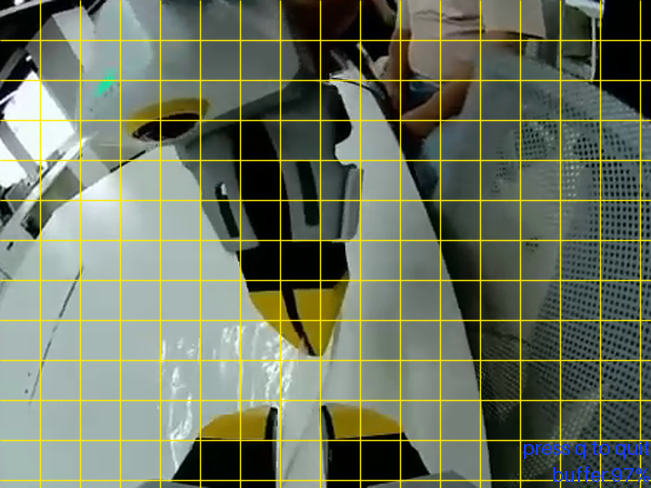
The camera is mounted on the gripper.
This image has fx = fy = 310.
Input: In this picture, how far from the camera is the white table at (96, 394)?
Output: 0.26 m
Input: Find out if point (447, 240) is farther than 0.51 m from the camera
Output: no
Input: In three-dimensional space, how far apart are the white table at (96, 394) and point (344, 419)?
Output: 0.34 m
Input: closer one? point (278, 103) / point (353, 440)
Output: point (353, 440)
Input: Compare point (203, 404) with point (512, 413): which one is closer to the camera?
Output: point (512, 413)
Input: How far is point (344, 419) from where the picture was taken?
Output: 0.09 m
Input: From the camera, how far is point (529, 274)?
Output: 0.18 m
